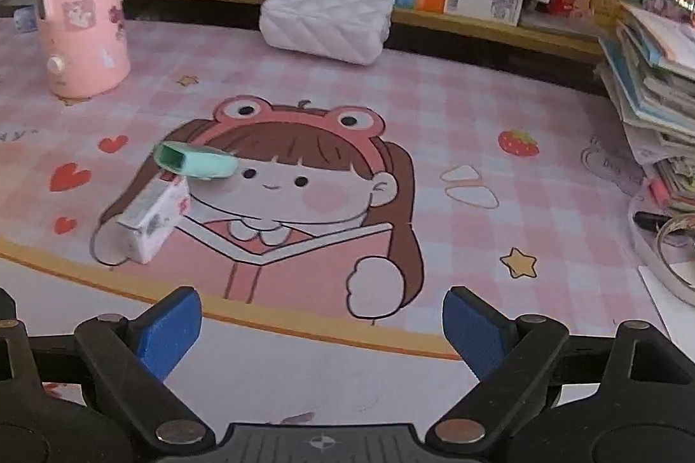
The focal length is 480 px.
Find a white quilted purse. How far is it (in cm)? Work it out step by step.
Location: (313, 18)
Endpoints: (263, 3), (389, 29)
Size in the image = √((389 - 263)² + (29 - 3)²) = 129 px
Physical size ≈ 12.5 cm
Distance from the camera = focal length × physical size / size in the image = 480 × 12.5 / 129 = 46.5 cm
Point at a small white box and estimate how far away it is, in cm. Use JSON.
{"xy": [158, 208], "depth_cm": 26.1}
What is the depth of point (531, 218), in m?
0.31
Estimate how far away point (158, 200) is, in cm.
26.1
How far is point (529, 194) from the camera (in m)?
0.33
